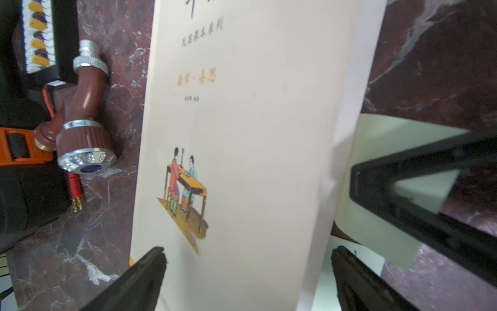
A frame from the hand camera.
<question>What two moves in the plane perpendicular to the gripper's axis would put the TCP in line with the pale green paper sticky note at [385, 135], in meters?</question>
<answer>0.058 m right; 0.062 m up</answer>
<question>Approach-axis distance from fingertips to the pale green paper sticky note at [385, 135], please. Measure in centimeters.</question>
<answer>Approximately 0.7 cm</answer>
